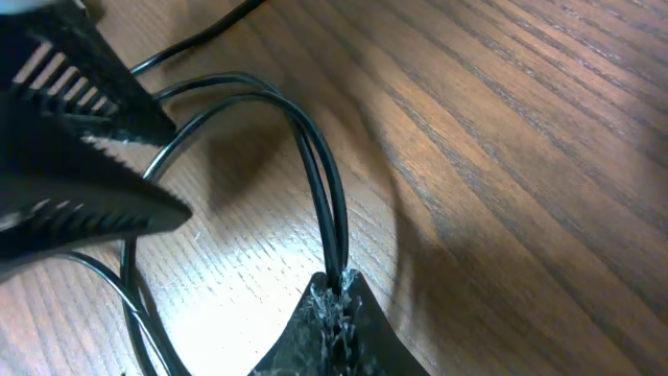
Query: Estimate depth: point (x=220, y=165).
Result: 161 mm
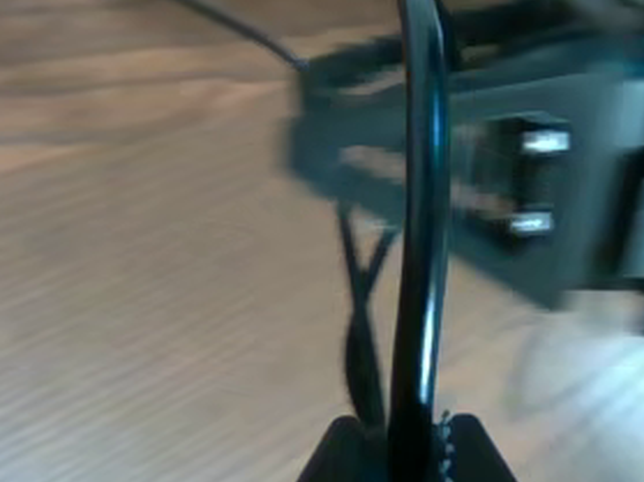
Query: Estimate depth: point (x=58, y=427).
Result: 293 mm
